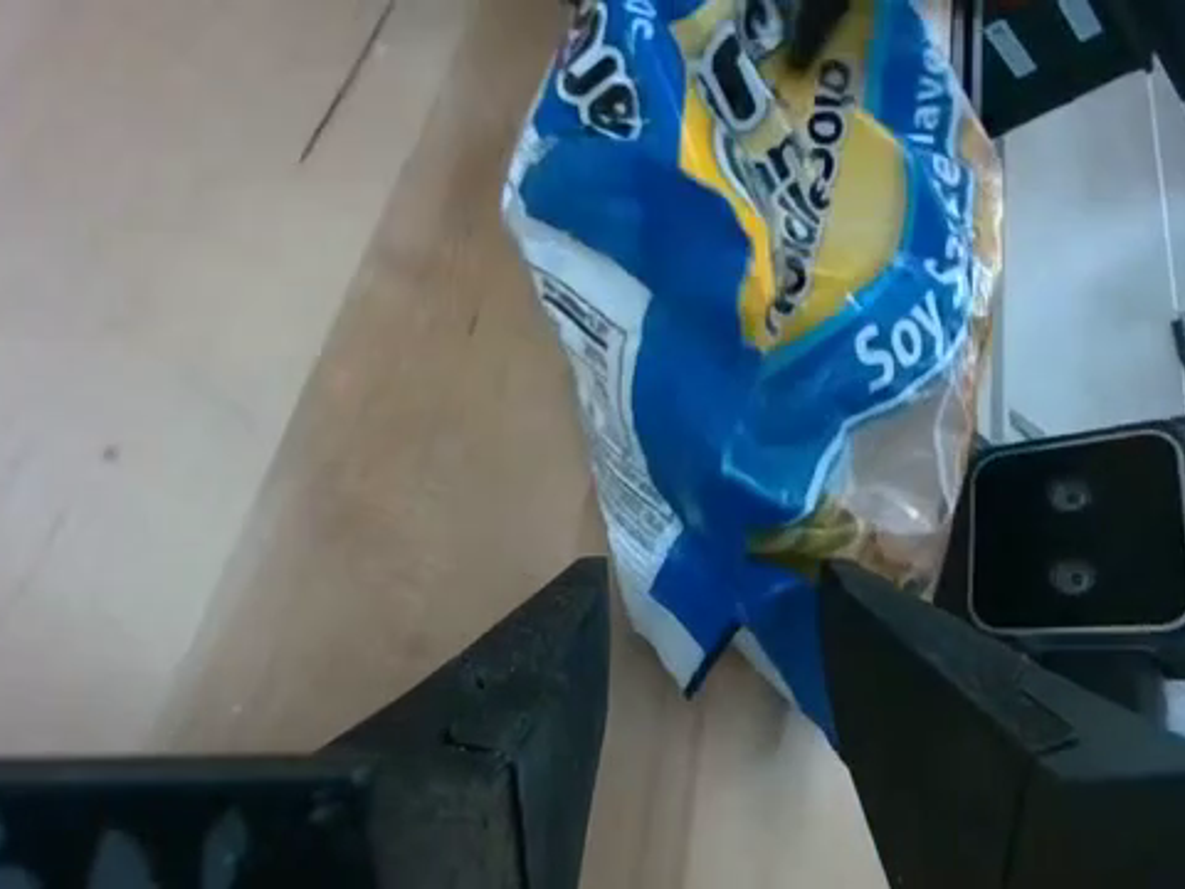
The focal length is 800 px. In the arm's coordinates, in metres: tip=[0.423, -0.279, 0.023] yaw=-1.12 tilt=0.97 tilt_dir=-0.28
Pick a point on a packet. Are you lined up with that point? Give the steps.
Packet: pixel (749, 208)
Where the gripper would land, going straight down: (718, 591)
Error right in the image ≈ -0.012 m, ignoring height (the point only appears right of the landing spot because of the viewpoint)
Error up in the image ≈ 0.046 m
Image right, in the arm's axes = (cos(yaw), sin(yaw)) = (cos(-1.12), sin(-1.12)) = (0.436, -0.900)
Image up, in the arm's axes = (-sin(yaw), cos(yaw)) = (0.900, 0.436)
Move = error right * image right + error up * image up = -0.012 * (0.436, -0.900) + 0.046 * (0.900, 0.436) = (0.036, 0.031) m
New position = tip + move = (0.423, -0.279) + (0.036, 0.031) = (0.459, -0.248) m
Length of the move = sqrt(0.036^2 + 0.031^2) = 0.048 m
Lined up (within 0.02 m)? 0.048 >= 0.02, so no
